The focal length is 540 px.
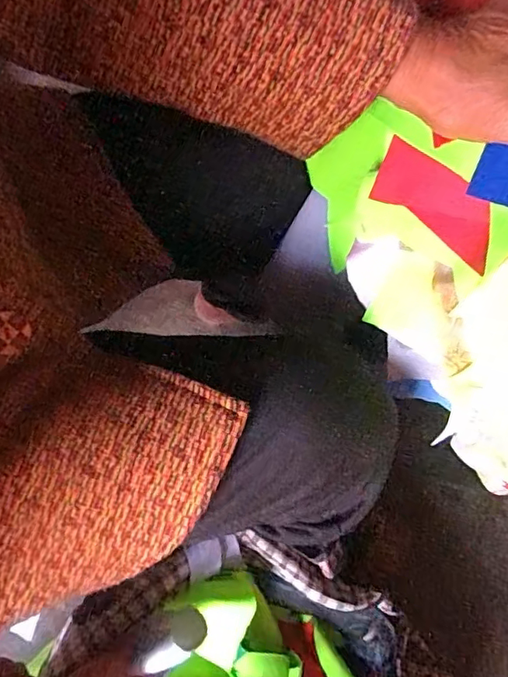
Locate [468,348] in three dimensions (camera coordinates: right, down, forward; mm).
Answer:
(125, 6, 314)

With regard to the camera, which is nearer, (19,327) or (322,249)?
(19,327)

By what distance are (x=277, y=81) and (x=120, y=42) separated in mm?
82

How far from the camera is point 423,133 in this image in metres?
0.331

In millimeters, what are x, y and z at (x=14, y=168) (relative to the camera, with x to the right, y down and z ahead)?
(-167, -118, 376)

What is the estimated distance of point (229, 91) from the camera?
0.295 m

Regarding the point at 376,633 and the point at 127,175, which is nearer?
the point at 127,175

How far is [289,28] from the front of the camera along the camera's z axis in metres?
0.266

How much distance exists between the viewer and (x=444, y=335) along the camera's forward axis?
31.6cm

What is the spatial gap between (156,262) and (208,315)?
0.190 ft

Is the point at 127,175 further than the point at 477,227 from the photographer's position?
Yes

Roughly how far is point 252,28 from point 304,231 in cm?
15.4

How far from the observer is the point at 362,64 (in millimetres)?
277

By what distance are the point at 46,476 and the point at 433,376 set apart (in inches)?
9.16

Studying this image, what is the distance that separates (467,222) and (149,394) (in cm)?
20.2

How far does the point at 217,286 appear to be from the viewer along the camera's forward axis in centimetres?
42.6

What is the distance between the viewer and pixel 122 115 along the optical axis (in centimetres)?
36.4

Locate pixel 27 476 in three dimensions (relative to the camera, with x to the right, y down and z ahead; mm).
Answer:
(-120, 73, 286)

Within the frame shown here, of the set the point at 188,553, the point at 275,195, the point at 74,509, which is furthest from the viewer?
the point at 188,553

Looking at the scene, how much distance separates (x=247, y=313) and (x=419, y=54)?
0.213m

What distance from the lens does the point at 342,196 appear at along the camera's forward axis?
1.206 ft

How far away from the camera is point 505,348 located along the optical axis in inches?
11.90

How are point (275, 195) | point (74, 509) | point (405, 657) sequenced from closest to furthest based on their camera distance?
point (74, 509) < point (275, 195) < point (405, 657)
